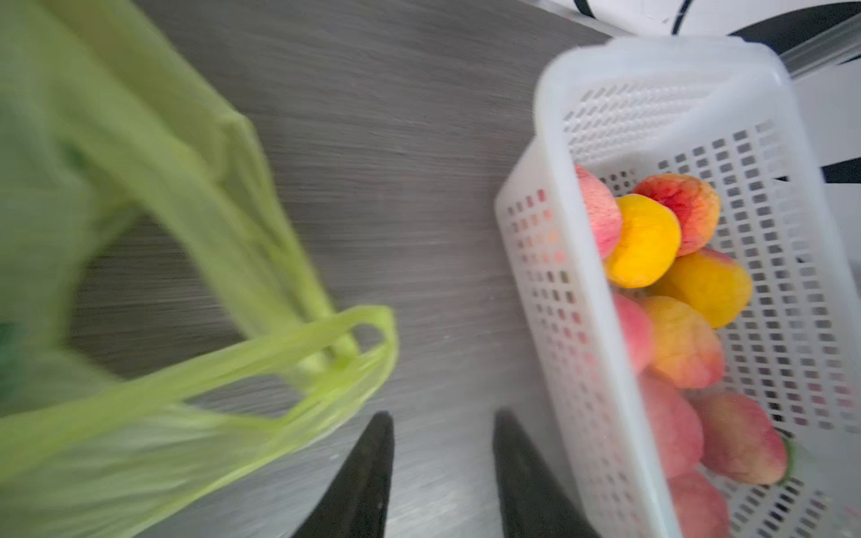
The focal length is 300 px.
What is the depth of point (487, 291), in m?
0.221
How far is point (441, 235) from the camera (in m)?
0.212
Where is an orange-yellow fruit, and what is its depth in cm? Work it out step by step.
Location: (641, 258)
Endpoints: (635, 287), (652, 200)
Apparent size = √((652 - 635)² + (287 - 200)²) = 89 px
Actual size ≈ 5.7 cm
Depth = focal length × actual size / apparent size = 300 × 5.7 / 89 = 19.2 cm
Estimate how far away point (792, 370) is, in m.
0.238
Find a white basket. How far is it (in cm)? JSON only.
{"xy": [644, 107], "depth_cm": 19.5}
